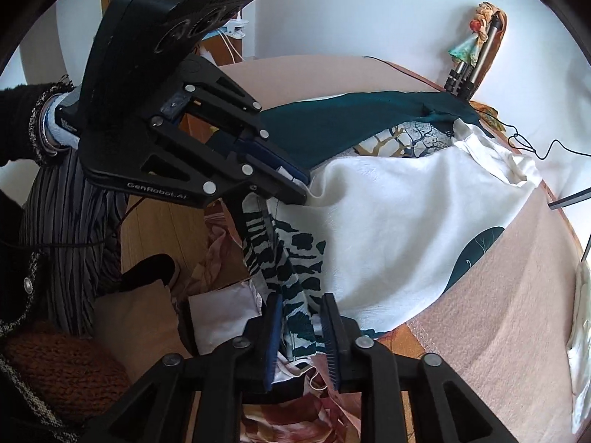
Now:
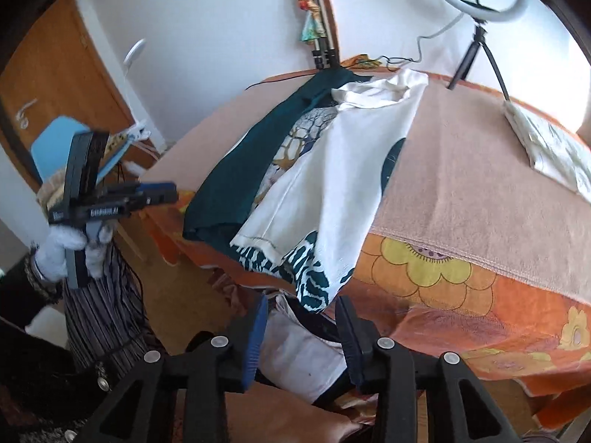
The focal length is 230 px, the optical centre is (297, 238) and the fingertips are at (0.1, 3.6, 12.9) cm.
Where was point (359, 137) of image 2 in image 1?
[461, 190]
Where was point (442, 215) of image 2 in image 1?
[487, 361]
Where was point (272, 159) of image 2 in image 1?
[357, 143]
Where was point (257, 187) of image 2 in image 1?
[321, 158]
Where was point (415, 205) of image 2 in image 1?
[474, 331]
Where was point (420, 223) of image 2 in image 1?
[466, 358]
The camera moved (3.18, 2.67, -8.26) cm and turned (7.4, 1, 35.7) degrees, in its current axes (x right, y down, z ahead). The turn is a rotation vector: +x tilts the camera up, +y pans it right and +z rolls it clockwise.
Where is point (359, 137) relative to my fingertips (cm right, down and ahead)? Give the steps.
Same point in image 1: (461, 190)
Lens distortion: too large to triangulate
Depth by eye ~ 27.9 cm
Right of the camera ~ 8.3 cm
Down from the camera ~ -13.7 cm
Offset = (right, down, depth) - fingertips = (8.3, -13.7, 27.9) - (0.1, 3.6, 12.9) = (8.2, -17.3, 15.0) cm
Between the fingers? no
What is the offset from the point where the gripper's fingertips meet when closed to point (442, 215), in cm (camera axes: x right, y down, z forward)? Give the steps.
Same point in image 1: (487, 361)
Lens distortion: too large to triangulate
Depth by eye ~ 18.6 cm
Right of the camera ~ 13.8 cm
Down from the camera ~ -2.2 cm
Offset = (right, down, depth) - fingertips = (13.8, -2.2, 18.6) - (0.1, 3.6, 12.9) = (13.7, -5.8, 5.7) cm
Between the fingers? no
